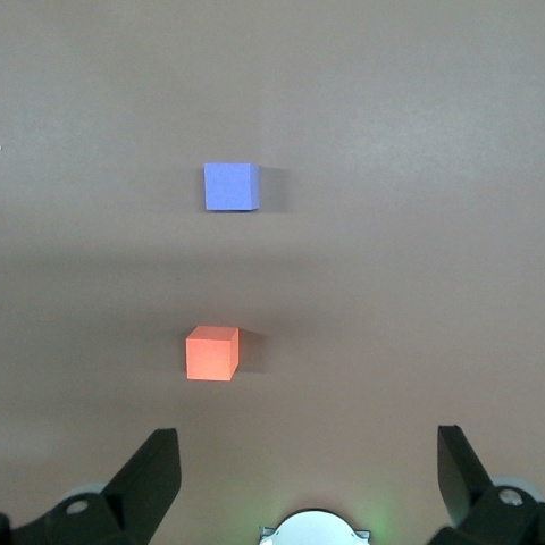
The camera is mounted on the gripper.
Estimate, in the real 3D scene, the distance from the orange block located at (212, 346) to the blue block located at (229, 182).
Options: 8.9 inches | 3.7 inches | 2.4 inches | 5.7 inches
8.9 inches

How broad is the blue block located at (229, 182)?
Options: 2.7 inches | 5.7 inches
2.7 inches

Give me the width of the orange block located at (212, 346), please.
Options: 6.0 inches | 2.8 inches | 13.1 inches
2.8 inches

